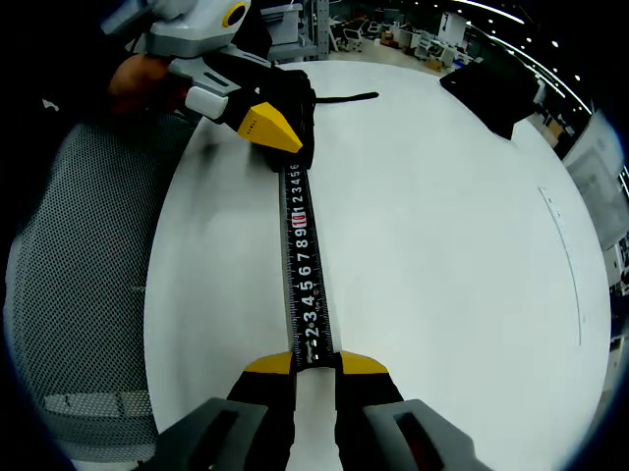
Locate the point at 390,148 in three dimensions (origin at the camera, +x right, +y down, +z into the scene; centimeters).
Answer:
(8.0, -10.8, 19.6)

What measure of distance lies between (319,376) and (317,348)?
0.030 metres

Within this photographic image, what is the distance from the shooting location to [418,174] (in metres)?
0.180

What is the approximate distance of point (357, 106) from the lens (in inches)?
9.52

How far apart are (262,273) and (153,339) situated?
118mm

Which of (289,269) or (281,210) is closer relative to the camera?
(289,269)

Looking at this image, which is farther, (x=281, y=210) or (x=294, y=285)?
(x=281, y=210)

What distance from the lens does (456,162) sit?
188 mm

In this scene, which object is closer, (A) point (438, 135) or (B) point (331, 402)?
(B) point (331, 402)

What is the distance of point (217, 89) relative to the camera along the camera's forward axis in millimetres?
108

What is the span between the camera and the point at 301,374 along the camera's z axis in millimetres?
119

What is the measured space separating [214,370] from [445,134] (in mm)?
362

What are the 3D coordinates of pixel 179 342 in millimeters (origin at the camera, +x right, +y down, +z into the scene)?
(-107, 74, 125)

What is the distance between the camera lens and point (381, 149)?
0.196 m

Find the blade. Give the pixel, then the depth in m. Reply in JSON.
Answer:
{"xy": [300, 255], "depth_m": 0.140}

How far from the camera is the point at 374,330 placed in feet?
0.423

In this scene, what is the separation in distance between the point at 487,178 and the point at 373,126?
158mm

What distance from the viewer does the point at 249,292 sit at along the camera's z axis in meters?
0.141
